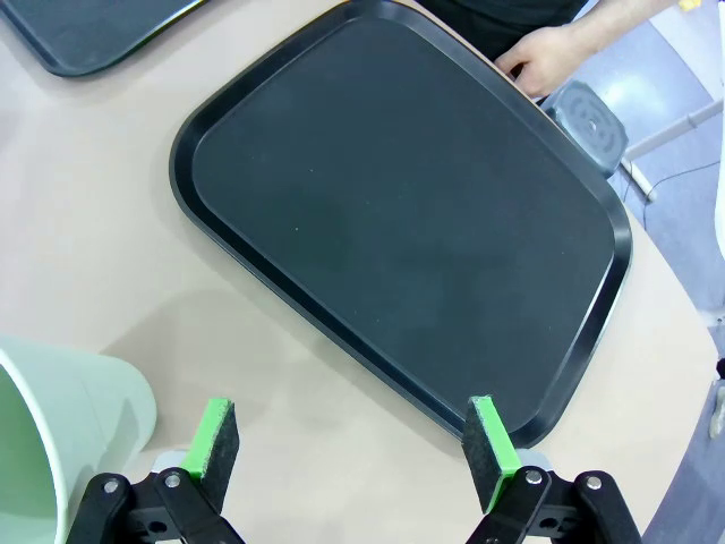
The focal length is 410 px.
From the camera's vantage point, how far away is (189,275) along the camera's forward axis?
247 mm

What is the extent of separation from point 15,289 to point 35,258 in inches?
1.10

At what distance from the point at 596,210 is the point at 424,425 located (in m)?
0.247

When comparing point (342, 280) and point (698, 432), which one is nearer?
point (342, 280)

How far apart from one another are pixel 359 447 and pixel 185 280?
0.157m

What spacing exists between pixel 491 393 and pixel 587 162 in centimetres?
22.6

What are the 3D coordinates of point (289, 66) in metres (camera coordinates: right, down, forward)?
(-0.057, -0.165, 0.283)

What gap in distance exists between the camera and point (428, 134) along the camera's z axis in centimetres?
30.0

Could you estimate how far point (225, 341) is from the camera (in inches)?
9.71

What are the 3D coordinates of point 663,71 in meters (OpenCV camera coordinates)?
(1.872, -1.306, 1.820)

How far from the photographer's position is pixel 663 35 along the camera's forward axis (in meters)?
1.953

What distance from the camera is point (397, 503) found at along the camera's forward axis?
254mm

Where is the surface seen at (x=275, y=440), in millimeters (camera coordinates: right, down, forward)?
(-56, 102, 244)

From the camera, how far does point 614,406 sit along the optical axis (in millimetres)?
310

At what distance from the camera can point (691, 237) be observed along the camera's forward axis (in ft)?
5.195

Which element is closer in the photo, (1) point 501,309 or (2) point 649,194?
(1) point 501,309

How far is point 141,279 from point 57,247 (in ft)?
0.236

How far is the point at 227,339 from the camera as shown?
0.247 metres

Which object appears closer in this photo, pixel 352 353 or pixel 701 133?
pixel 352 353

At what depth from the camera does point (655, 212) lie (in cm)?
152.4

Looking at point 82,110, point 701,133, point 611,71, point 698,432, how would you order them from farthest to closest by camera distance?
point 701,133 > point 611,71 > point 698,432 > point 82,110

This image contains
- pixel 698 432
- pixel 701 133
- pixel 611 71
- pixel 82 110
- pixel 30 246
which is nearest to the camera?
pixel 30 246

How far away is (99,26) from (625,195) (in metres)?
1.840
